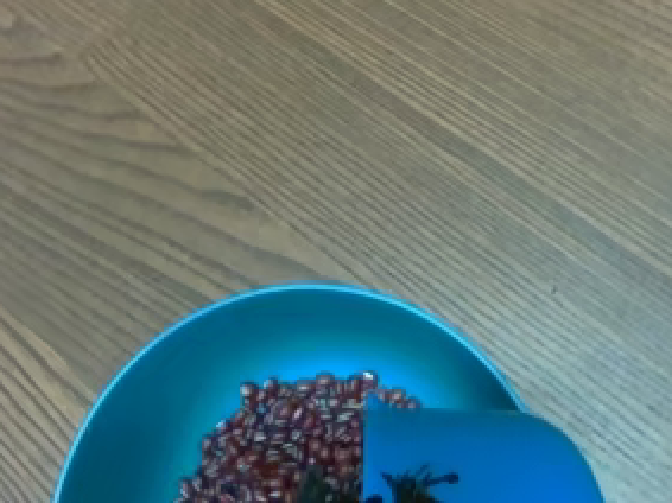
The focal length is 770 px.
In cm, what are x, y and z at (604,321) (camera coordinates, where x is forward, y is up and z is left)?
(35.3, -3.3, -12.6)

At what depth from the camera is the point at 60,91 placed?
1.411 feet

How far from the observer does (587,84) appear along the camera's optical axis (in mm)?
390

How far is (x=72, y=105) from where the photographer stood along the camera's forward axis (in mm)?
426

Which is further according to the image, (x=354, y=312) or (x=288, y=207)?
(x=288, y=207)

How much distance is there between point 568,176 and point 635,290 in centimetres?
6.5

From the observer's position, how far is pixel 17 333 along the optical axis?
390 mm

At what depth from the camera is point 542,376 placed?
349mm

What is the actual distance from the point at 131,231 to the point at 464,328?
0.174m

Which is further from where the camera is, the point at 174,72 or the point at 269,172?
the point at 174,72

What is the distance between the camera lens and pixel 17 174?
41.7 cm

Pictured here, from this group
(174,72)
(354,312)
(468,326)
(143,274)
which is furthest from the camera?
(174,72)

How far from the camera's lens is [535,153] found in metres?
0.382

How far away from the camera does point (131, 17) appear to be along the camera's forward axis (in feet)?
1.441

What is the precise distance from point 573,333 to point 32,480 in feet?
0.855

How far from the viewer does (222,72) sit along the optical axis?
1.380 ft

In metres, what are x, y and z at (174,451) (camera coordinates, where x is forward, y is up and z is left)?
(0.311, -0.080, 0.063)

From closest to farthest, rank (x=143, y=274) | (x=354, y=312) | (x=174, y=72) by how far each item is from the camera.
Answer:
(x=354, y=312)
(x=143, y=274)
(x=174, y=72)

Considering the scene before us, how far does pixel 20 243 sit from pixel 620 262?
0.987 ft

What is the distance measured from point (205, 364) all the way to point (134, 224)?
0.422 feet

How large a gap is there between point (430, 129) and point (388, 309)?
0.507ft

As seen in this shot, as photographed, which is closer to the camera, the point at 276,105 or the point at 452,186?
the point at 452,186

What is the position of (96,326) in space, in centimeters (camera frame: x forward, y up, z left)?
(38.5, -3.7, 11.6)
